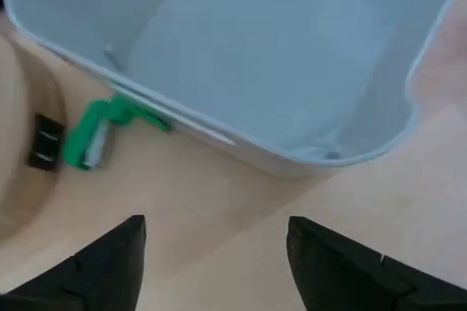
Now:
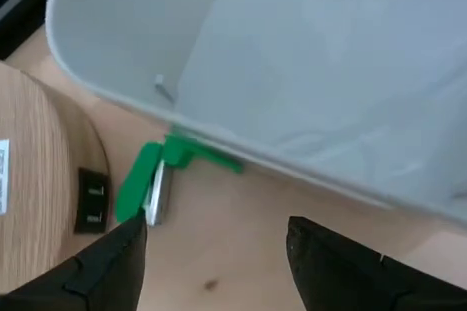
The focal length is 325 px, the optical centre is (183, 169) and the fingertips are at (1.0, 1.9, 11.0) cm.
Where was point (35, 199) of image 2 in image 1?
out of view
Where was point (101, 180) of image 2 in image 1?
[56, 128]
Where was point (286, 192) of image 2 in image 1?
[205, 151]
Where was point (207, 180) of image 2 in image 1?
[142, 136]
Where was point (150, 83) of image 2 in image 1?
[100, 49]
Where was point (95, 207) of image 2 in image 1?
[48, 149]
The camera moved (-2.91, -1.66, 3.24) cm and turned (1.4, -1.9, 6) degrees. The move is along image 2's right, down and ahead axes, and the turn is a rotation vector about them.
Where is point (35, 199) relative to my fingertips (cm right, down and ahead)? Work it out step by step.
In image 1: out of view, so can't triangulate
Estimated depth ≈ 13.7 cm
Right of the camera = (x - centre x) * depth / focal length = (35 - 183) * 13.7 / 325 = -6.2 cm
Down from the camera = (y - centre y) * depth / focal length = (199 - 169) * 13.7 / 325 = 1.3 cm
From the fingertips = (right, down, depth) - fingertips = (-6.2, 1.3, 13.7) - (1.0, 1.9, 11.0) = (-7.2, -0.6, 2.7) cm
Would closing now pinch that exact spot? no
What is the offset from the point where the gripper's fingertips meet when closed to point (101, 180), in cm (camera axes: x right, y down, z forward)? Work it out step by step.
In image 1: (56, 128)
Lens distortion: small
Without the rotation = (56, 128) rotated by (-1.4, 1.9, -6) degrees = (65, 149)
Disparity in x = 65 - 101 = -36 px
Pixels from centre = 65 - 183 = -118 px
Depth = (focal length * move right - pixels from centre * move ahead) / disparity = (325 * (-2.91) - (-118) * 3.24) / (-36) = (-945.75 - (-382.32)) / (-36) = -563.43 / (-36) = 15.7 cm
Right of the camera = (x - centre x) * depth / focal length = (101 - 183) * 15.7 / 325 = -4.0 cm
Down from the camera = (y - centre y) * depth / focal length = (180 - 169) * 15.7 / 325 = 0.5 cm
From the fingertips = (right, down, depth) - fingertips = (-4.0, 0.5, 15.7) - (1.0, 1.9, 11.0) = (-5.0, -1.4, 4.7) cm
Would closing now pinch that exact spot? no
